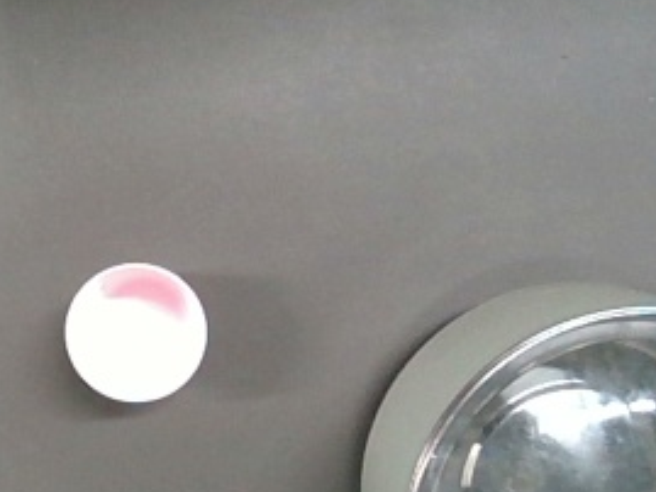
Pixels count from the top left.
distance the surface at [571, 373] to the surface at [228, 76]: 0.271 metres
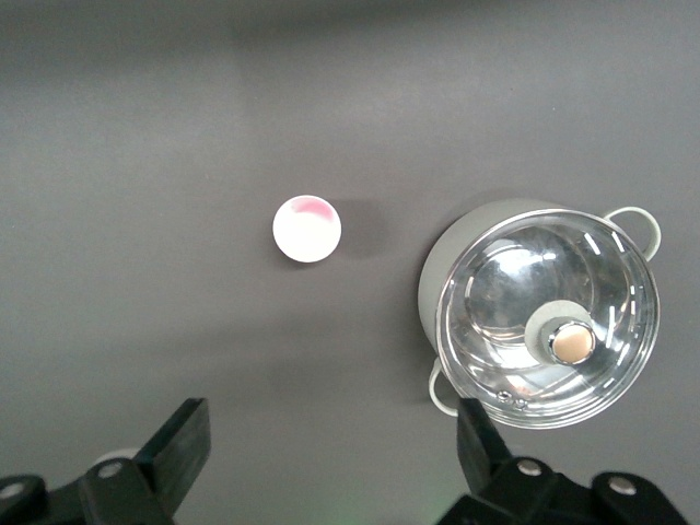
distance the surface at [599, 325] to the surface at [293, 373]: 0.405 metres
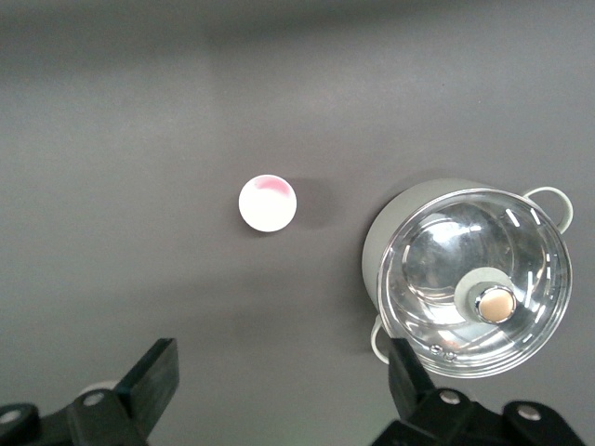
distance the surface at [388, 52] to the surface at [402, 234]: 0.275 metres
